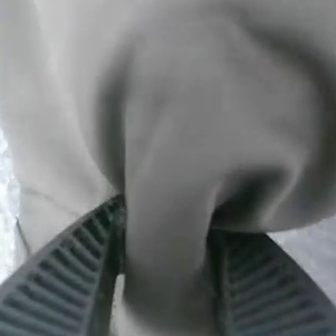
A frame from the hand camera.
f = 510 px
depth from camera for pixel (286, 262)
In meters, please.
0.104 meters
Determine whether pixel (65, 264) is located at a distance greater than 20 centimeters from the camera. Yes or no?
no
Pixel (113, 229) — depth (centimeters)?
11.8 centimeters
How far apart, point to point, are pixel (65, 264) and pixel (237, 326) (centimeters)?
3.7 centimeters
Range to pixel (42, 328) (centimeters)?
8.8 centimeters
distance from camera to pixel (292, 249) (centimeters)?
25.2 centimeters
